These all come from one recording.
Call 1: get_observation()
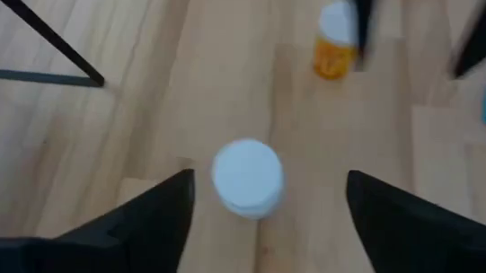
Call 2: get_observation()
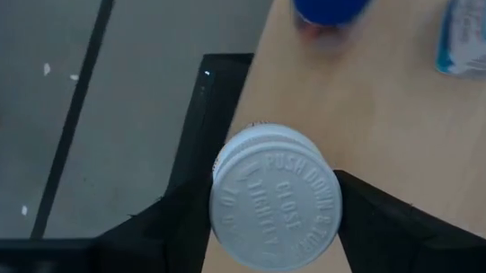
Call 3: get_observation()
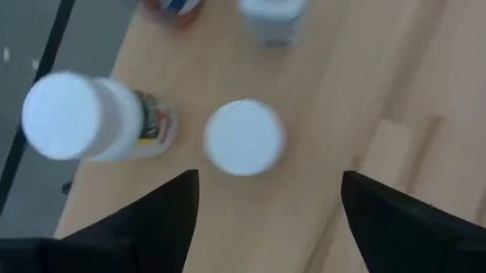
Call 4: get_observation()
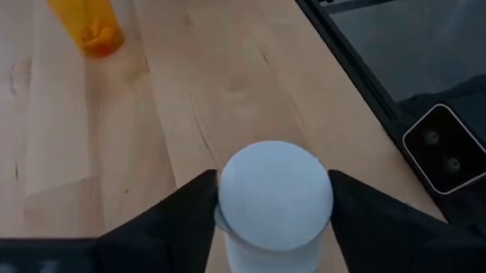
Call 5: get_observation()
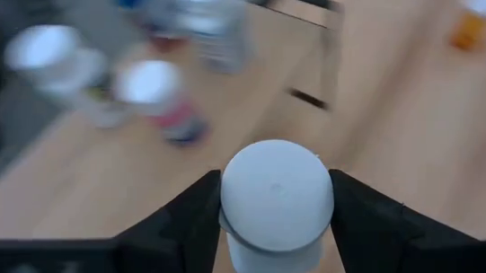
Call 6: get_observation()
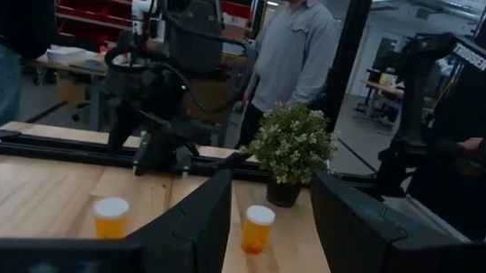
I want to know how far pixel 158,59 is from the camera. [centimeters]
39.9 cm

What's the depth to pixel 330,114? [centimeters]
66.0 cm

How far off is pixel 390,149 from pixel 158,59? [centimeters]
65.7 cm

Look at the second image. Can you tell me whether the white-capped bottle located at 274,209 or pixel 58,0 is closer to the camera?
The white-capped bottle located at 274,209

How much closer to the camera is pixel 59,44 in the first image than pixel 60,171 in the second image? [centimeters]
113.7 cm

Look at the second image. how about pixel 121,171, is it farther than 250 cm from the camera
No

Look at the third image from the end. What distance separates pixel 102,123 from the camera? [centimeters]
21.4 cm

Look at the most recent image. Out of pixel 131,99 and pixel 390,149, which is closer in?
Pixel 131,99

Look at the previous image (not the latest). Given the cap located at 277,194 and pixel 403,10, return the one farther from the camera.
Pixel 403,10

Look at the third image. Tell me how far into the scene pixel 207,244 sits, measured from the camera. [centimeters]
22.6 cm

